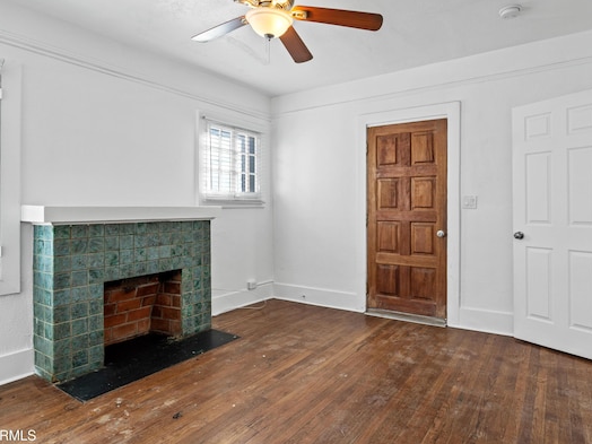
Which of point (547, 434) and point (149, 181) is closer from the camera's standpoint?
point (547, 434)

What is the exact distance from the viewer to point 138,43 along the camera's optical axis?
3.38 meters

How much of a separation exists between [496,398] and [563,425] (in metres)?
0.37

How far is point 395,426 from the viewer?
6.80 feet

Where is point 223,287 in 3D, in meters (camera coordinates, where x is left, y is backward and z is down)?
(0.80, -4.35, 0.72)

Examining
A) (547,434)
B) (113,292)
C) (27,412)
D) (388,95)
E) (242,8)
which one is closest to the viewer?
(547,434)

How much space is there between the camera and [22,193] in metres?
2.83

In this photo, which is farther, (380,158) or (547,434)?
(380,158)

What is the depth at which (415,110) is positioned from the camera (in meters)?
3.93

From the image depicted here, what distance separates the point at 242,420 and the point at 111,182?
224 centimetres

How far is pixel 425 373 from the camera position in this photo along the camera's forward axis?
106 inches

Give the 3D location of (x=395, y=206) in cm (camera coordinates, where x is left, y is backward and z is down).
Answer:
(-108, -411, -17)

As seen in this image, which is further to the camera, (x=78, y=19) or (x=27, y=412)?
(x=78, y=19)

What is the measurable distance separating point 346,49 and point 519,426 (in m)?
3.11

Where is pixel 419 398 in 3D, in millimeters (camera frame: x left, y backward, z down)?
(-762, -2359, 1083)

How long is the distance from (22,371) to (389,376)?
2.56 m

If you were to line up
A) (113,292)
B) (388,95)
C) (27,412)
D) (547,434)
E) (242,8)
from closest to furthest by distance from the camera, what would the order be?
1. (547,434)
2. (27,412)
3. (242,8)
4. (113,292)
5. (388,95)

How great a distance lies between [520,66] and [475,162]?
911 millimetres

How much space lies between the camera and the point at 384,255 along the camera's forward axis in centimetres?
421

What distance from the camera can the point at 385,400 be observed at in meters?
2.35

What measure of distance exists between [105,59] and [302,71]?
1.83 m

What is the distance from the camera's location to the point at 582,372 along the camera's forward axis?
2644 mm

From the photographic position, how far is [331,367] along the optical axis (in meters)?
2.86
